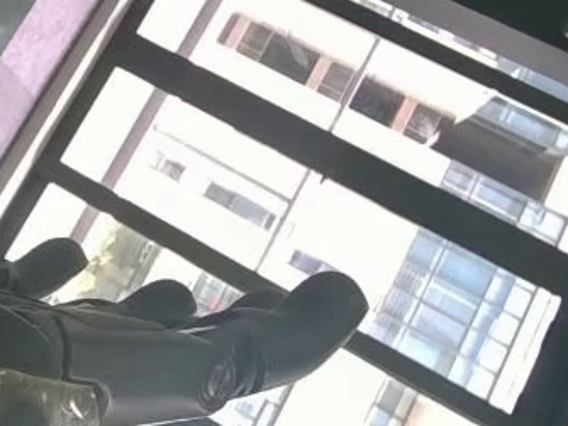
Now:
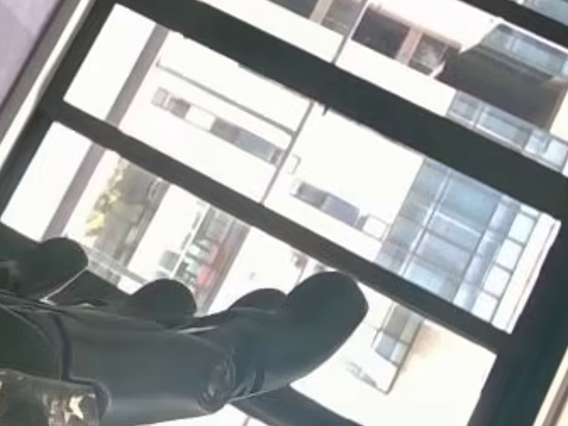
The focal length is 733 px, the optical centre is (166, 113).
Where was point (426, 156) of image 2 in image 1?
[420, 226]
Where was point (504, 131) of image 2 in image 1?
[499, 202]
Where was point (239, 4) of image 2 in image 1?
[237, 69]
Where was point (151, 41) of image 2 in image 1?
[149, 104]
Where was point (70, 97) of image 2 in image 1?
[67, 158]
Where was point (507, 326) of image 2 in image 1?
[506, 405]
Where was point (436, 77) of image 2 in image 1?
[431, 146]
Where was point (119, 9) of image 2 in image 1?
[119, 71]
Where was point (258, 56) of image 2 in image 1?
[254, 122]
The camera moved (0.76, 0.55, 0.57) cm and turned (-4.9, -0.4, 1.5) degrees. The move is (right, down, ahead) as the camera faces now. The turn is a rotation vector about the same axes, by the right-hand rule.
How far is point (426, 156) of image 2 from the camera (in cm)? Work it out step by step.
Same point in image 1: (420, 226)
Lens distortion: small
Without the rotation = (420, 226) rotated by (4.9, 0.4, -1.5) degrees = (425, 156)
Parallax in x = 425 - 426 = -1 px, too small to triangulate
Depth by eye ≈ 267.1 cm
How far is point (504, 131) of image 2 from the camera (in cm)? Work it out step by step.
Same point in image 1: (499, 202)
Lens distortion: small
Without the rotation = (499, 202) rotated by (4.9, 0.4, -1.5) degrees = (505, 130)
Parallax in x = 505 - 504 = 1 px, too small to triangulate
Depth by eye ≈ 262.3 cm
